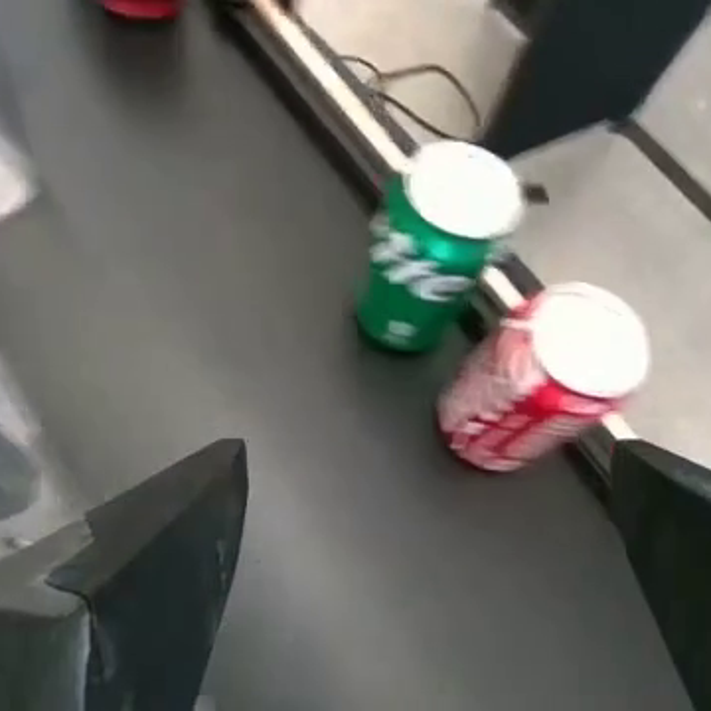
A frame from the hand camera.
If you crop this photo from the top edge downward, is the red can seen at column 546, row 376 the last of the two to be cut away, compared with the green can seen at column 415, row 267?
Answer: yes
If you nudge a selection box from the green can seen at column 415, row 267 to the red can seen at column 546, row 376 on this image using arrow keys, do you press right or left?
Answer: right
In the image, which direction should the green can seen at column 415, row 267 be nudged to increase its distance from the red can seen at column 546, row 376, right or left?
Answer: left
